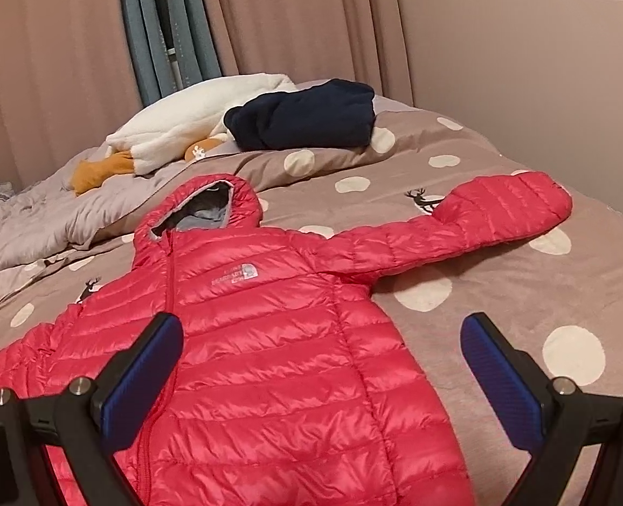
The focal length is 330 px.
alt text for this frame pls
A puffer jacket lies spread out on a bed with a polka-dot cover, seen between two gripper fingers.
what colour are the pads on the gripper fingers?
dark blue
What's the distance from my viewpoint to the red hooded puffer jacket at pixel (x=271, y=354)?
~0.280 m
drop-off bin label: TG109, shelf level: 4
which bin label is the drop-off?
TG109
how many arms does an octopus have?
eight
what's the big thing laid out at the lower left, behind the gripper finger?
It's a hooded puffer jacket.
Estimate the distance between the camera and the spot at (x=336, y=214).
~0.518 m
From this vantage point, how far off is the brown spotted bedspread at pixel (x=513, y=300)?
~0.292 m
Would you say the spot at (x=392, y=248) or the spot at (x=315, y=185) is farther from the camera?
the spot at (x=315, y=185)
